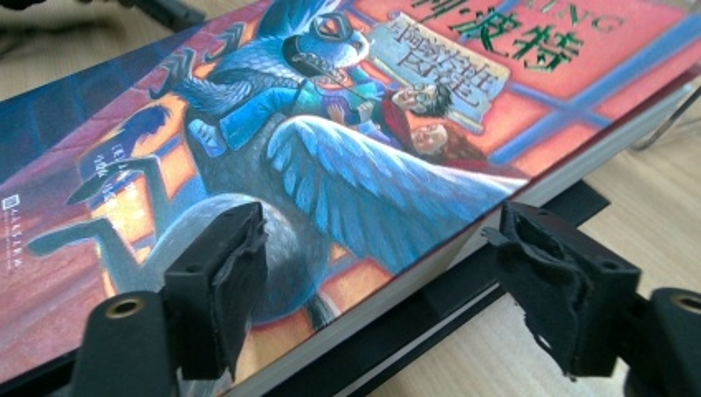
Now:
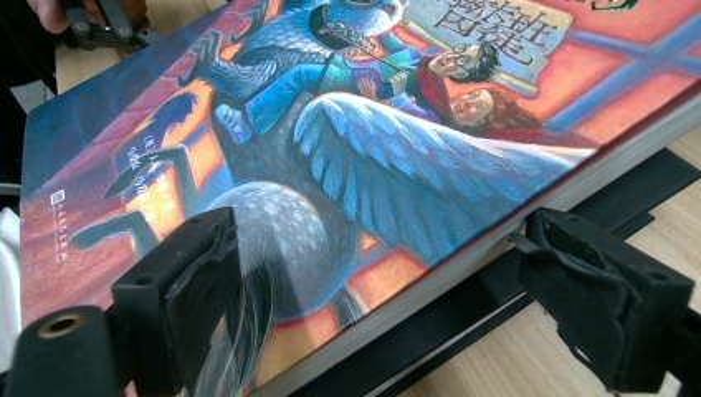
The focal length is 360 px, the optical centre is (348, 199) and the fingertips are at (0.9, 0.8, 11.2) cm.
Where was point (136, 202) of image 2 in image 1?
[103, 209]
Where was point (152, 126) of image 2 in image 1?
[121, 136]
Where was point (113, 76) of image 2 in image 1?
[76, 83]
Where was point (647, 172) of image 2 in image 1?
[567, 200]
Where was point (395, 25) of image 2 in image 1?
[362, 59]
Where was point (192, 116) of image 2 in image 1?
[165, 128]
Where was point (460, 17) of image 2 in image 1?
[419, 59]
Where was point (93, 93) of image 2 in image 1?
[54, 98]
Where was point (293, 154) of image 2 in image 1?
[266, 170]
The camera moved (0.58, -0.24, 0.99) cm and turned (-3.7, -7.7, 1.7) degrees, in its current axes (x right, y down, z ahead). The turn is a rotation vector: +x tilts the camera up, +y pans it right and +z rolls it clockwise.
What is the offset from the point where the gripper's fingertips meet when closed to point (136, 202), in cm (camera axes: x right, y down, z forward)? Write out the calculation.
Same point in image 1: (103, 209)
Lens distortion: small
Without the rotation = (103, 209) rotated by (3.7, 7.7, -1.7) degrees = (168, 192)
Shift in x = 168 − 136 = 32 px
Pixels from centre = 168 − 348 = -180 px
Depth = (focal length × move right − pixels from centre × move ahead) ÷ shift = (360 × 0.58 − (-180) × 0.99) ÷ 32 = (208.8 − (-178.2)) ÷ 32 = 387 ÷ 32 = 12.1 cm
Right of the camera = (x − centre x) × depth ÷ focal length = (136 − 348) × 12.1 ÷ 360 = -7.1 cm
Down from the camera = (y − centre y) × depth ÷ focal length = (202 − 199) × 12.1 ÷ 360 = 0.1 cm
From the fingertips = (right, down, depth) − fingertips = (-7.1, 0.1, 12.1) − (0.9, 0.8, 11.2) = (-8.0, -0.7, 0.9) cm
Between the fingers? no
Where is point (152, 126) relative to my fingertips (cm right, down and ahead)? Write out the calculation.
Same point in image 1: (121, 136)
Lens distortion: small
Without the rotation = (121, 136) rotated by (3.7, 7.7, -1.7) degrees = (179, 123)
Shift in x = 179 − 152 = 27 px
Pixels from centre = 179 − 348 = -169 px
Depth = (focal length × move right − pixels from centre × move ahead) ÷ shift = (360 × 0.58 − (-169) × 0.99) ÷ 27 = (208.8 − (-167.31)) ÷ 27 = 376.11 ÷ 27 = 13.9 cm
Right of the camera = (x − centre x) × depth ÷ focal length = (152 − 348) × 13.9 ÷ 360 = -7.6 cm
Down from the camera = (y − centre y) × depth ÷ focal length = (126 − 199) × 13.9 ÷ 360 = -2.8 cm
From the fingertips = (right, down, depth) − fingertips = (-7.6, -2.8, 13.9) − (0.9, 0.8, 11.2) = (-8.5, -3.6, 2.7) cm
Between the fingers? no
